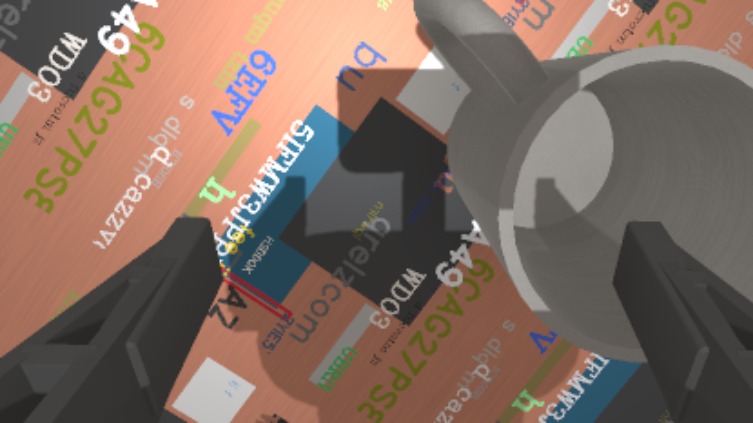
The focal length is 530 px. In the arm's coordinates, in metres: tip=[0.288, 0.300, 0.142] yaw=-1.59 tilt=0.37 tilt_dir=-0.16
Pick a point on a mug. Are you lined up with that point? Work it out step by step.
Mug: at (617, 166)
Where the gripper would land: (405, 170)
Gap right in the image ~ 0.080 m
Gap up in the image ~ 0.004 m
Image right, in the arm's axes = (cos(yaw), sin(yaw)) = (cos(-1.59), sin(-1.59)) = (-0.019, -1.000)
Image up, in the arm's axes = (-sin(yaw), cos(yaw)) = (1.000, -0.019)
Move = gap right * image right + gap up * image up = 0.080 * (-0.019, -1.000) + 0.004 * (1.000, -0.019) = (0.002, -0.080) m
New position = tip + move = (0.288, 0.300) + (0.002, -0.080) = (0.290, 0.220) m
Length of the move = sqrt(0.002**2 + (-0.080)**2) = 0.080 m
Lined up (within 0.02 m)? 0.080 >= 0.02, so no
